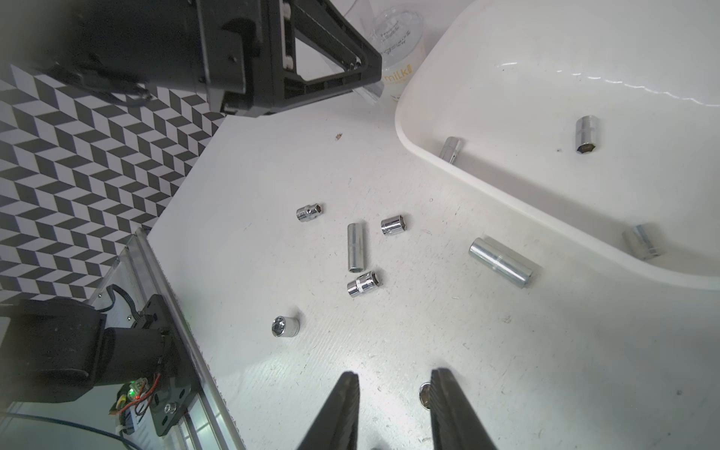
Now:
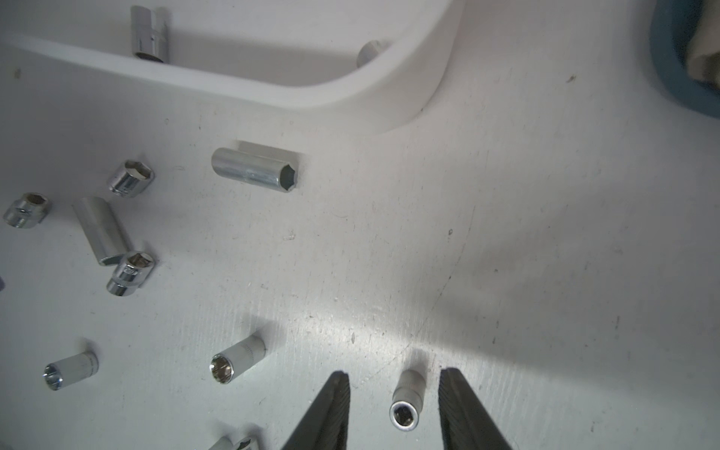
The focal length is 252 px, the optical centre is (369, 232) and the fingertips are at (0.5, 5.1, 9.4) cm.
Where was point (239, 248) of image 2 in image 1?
[455, 307]
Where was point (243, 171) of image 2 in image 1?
[491, 261]
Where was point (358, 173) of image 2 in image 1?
[591, 302]
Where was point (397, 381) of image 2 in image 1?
out of view
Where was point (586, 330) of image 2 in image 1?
out of view
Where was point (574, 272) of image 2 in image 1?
out of view
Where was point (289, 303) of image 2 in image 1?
[485, 370]
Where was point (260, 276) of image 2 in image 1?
[466, 336]
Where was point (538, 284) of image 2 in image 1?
out of view
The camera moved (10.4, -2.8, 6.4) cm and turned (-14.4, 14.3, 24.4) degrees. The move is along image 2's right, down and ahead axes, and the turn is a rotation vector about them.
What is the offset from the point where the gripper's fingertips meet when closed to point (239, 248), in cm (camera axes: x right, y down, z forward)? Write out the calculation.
Match in image 1: (455, 307)
Lens distortion: small
Without the rotation = (455, 307) rotated by (14.4, -14.3, -24.4) degrees = (397, 215)
Shift in x = 397 - 239 = 158 px
Pixels from centre = 397 - 369 = 28 px
Depth = (focal length * move right - pixels from centre * move ahead) / shift = (252 * 10.4 - 28 * 6.4) / 158 = (2620.8 - 179.2) / 158 = 2441.6 / 158 = 15.5 cm
Right of the camera = (x - centre x) * depth / focal length = (239 - 369) * 15.5 / 252 = -8.0 cm
Down from the camera = (y - centre y) * depth / focal length = (248 - 232) * 15.5 / 252 = 1.0 cm
From the fingertips = (right, down, depth) - fingertips = (-8.0, 1.0, 15.5) - (0.5, 5.1, 9.4) = (-8.5, -4.1, 6.1) cm
Between the fingers? no
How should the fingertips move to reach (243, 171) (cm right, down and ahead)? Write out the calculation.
Match in image 1: (491, 261)
Lens distortion: small
Without the rotation = (491, 261) rotated by (14.4, -14.3, -24.4) degrees = (412, 162)
Shift in x = 412 - 243 = 169 px
Pixels from centre = 412 - 369 = 43 px
Depth = (focal length * move right - pixels from centre * move ahead) / shift = (252 * 10.4 - 43 * 6.4) / 169 = (2620.8 - 275.2) / 169 = 2345.6 / 169 = 13.9 cm
Right of the camera: about -7.0 cm
Down from the camera: about -3.1 cm
From the fingertips = (right, down, depth) - fingertips = (-7.0, -3.1, 13.9) - (0.5, 5.1, 9.4) = (-7.5, -8.2, 4.5) cm
Between the fingers? no
